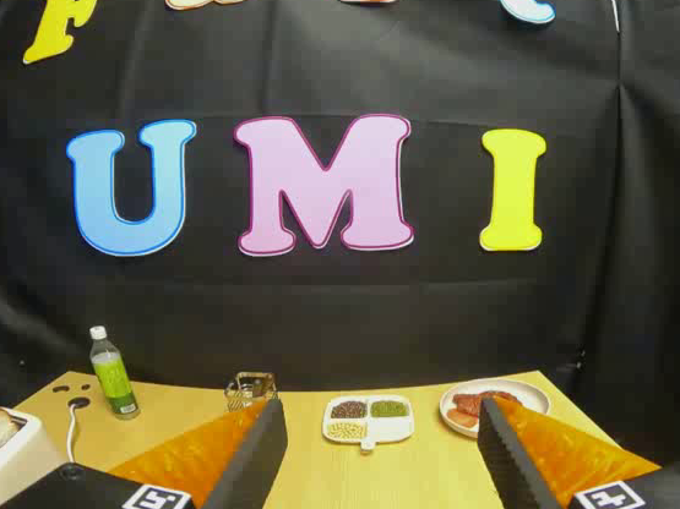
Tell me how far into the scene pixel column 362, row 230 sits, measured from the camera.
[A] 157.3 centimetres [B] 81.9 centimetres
B
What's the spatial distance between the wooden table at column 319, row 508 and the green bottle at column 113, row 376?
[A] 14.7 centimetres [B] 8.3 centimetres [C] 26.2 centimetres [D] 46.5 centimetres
D
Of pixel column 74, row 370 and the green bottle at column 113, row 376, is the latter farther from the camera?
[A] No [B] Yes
A
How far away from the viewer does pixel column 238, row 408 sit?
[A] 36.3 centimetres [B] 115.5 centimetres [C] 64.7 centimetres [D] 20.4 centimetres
C
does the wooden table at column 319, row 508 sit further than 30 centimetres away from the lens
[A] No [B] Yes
B
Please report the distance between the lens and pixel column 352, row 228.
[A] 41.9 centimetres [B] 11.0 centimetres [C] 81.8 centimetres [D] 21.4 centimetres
C
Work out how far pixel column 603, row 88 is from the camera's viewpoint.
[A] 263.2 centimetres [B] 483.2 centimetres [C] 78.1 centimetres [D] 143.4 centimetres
C
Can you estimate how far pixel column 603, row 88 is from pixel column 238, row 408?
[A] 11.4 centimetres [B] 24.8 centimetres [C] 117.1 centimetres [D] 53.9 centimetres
C
